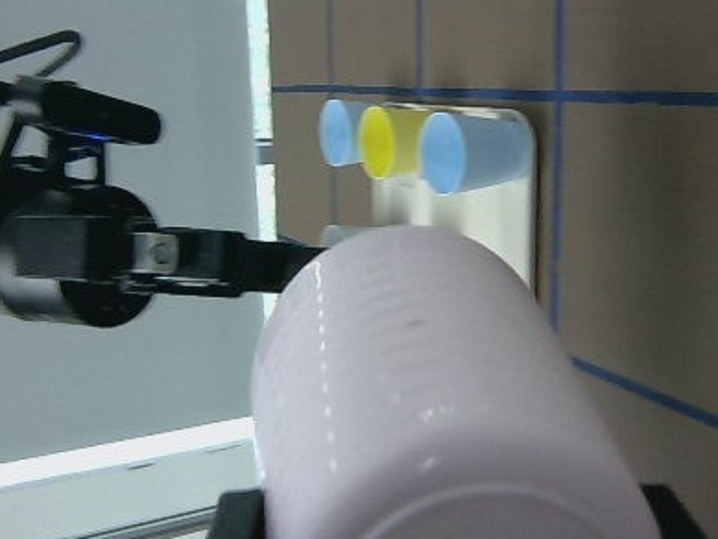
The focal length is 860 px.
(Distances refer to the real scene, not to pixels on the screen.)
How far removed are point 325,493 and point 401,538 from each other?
1.3 cm

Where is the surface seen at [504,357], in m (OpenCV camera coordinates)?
(0.025, 0.015, 0.148)

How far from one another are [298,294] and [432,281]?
3.7 centimetres

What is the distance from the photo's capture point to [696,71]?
615mm

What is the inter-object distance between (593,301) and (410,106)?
294mm

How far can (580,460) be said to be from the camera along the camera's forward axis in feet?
0.424

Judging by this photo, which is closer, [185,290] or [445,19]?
[185,290]

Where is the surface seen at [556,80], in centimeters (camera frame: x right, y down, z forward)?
(17.7, -16.9, 75.5)

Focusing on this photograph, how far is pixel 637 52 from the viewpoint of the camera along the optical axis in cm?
66.5

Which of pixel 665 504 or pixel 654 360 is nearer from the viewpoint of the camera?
pixel 665 504

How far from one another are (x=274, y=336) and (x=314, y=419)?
0.155 feet

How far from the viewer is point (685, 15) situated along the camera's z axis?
2.023ft

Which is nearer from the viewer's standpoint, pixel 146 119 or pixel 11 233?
pixel 11 233

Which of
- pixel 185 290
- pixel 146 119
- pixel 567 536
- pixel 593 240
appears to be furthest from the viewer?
pixel 593 240

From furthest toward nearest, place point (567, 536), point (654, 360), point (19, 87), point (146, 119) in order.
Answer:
point (654, 360) → point (146, 119) → point (19, 87) → point (567, 536)

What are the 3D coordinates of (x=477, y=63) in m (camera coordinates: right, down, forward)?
(0.120, -0.209, 0.860)

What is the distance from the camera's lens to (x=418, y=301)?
0.165 meters

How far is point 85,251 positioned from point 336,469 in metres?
0.270

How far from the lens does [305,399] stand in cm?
15.5

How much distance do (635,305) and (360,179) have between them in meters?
0.505

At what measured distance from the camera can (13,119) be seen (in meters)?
0.458

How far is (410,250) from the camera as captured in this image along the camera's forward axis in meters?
0.186

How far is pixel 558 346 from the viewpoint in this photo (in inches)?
6.63
